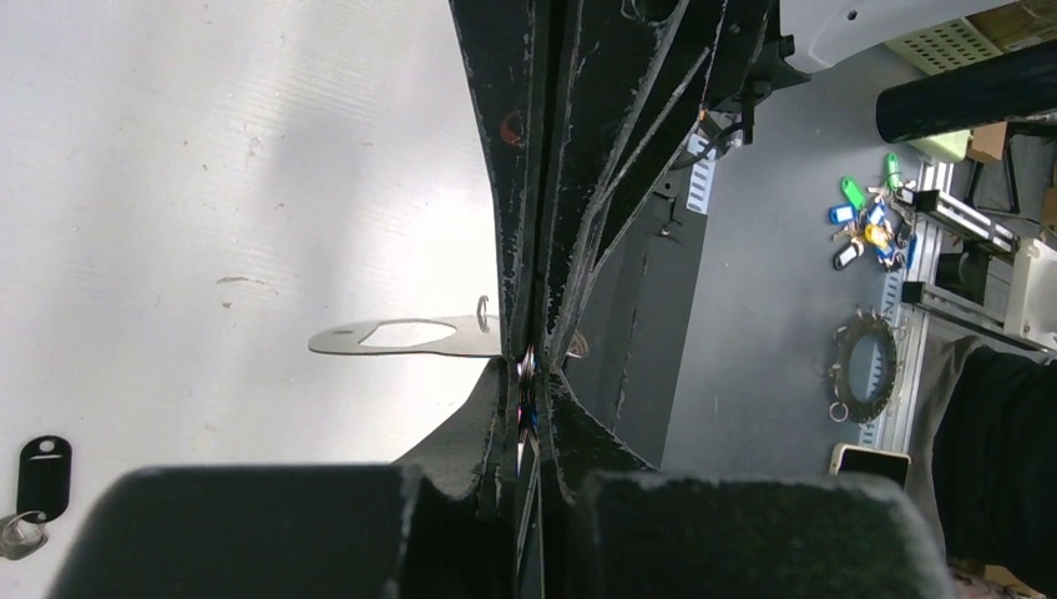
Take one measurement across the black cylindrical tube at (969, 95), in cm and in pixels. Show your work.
Real size ≈ 6.8 cm
Edges: (962, 67), (977, 125)
Size in the image = √((977 - 962)² + (125 - 67)²) = 60 px
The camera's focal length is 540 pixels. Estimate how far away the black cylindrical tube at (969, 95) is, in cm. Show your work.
Distance = focal length × real size / size in the image = 540 × 6.8 / 60 = 61.2 cm
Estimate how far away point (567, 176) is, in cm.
9.9
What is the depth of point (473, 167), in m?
0.416
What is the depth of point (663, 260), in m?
0.515
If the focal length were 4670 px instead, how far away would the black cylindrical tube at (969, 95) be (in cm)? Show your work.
Distance = focal length × real size / size in the image = 4670 × 6.8 / 60 = 529.3 cm
